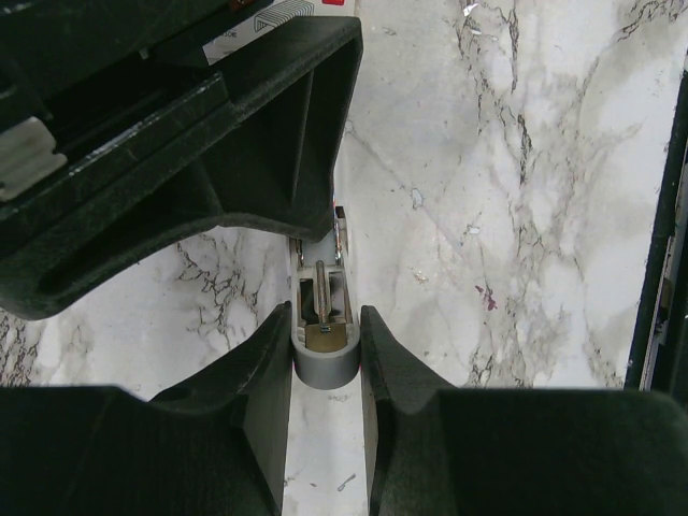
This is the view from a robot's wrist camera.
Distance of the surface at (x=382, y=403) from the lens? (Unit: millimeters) 68 millimeters
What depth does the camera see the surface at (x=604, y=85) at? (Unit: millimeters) 186 millimeters
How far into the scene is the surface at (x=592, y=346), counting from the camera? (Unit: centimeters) 20.7 centimeters
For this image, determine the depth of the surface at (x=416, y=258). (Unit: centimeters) 19.7 centimeters
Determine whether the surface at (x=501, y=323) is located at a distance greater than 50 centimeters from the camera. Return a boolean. False
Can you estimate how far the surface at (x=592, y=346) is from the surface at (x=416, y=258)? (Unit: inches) 3.9 inches
